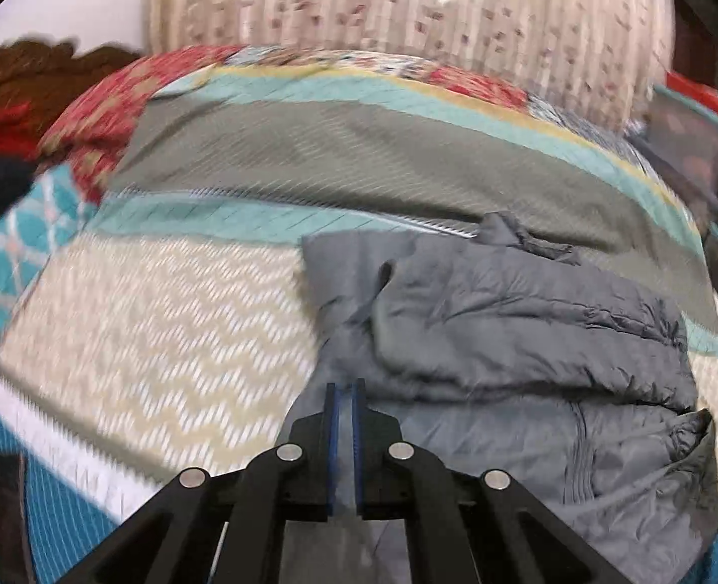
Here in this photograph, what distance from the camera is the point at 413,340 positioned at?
0.710ft

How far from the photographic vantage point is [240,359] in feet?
0.805

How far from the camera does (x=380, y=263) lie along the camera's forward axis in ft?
0.831

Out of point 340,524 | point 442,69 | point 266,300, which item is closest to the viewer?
point 340,524

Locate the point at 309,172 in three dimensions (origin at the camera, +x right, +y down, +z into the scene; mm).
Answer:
(-69, -172, 417)

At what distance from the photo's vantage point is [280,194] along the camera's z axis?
408 millimetres

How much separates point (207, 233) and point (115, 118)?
37.8 centimetres

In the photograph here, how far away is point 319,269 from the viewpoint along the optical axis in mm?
264

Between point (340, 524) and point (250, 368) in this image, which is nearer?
point (340, 524)

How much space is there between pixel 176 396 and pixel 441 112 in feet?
1.814

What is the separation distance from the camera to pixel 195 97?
0.453 meters

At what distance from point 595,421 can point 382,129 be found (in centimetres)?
47.5

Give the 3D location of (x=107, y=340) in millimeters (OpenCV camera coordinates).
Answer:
(-265, 46, 243)

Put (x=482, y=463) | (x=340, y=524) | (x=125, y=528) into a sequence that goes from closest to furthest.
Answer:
(x=125, y=528) → (x=340, y=524) → (x=482, y=463)

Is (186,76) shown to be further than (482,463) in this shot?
Yes

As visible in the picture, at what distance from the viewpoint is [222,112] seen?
0.465 m

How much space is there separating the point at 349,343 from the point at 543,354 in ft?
0.540

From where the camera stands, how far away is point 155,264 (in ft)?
1.102

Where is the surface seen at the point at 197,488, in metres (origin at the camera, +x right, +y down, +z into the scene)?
(-0.038, 0.047, 0.056)

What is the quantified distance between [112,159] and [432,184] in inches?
22.92

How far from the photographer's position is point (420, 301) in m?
0.256

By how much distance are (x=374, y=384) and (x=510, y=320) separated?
0.409 ft

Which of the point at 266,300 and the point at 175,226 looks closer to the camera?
the point at 266,300
